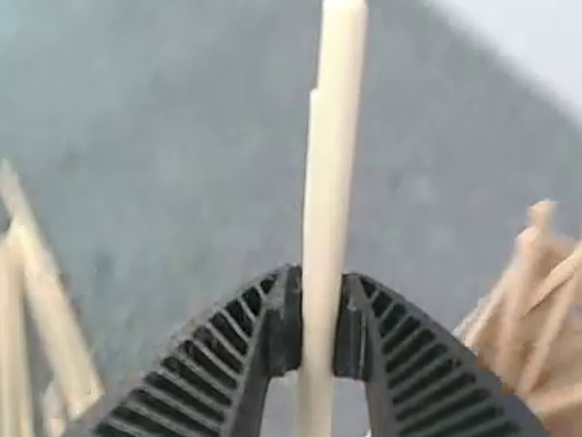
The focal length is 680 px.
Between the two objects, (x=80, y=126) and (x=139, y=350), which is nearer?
(x=139, y=350)

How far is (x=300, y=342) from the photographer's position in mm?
124

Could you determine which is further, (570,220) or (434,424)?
(570,220)

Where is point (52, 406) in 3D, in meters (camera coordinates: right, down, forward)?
(-0.119, 0.094, 0.370)

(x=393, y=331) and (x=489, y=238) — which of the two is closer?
(x=393, y=331)

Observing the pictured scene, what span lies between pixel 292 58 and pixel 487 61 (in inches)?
6.21

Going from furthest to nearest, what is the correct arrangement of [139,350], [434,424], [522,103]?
[522,103]
[139,350]
[434,424]

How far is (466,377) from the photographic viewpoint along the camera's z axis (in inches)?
3.95

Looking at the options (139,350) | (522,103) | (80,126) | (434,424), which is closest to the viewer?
(434,424)

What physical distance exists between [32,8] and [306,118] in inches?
7.93

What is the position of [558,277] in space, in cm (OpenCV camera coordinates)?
(10.2, 2.3, 25.2)

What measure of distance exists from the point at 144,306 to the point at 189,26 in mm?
212

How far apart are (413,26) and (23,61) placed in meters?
0.28

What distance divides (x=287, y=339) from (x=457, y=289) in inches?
12.90

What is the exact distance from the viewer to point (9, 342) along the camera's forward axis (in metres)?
0.38

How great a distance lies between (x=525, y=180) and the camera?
0.48 m

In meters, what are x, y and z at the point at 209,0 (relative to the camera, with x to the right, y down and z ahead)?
(-0.061, -0.163, 0.512)

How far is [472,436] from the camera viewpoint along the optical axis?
89 mm

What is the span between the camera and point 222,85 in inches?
18.84

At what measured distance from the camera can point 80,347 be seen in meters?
0.39

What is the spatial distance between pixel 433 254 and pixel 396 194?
49 mm

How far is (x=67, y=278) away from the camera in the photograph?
403 millimetres

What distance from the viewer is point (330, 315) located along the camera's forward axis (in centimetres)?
12.3
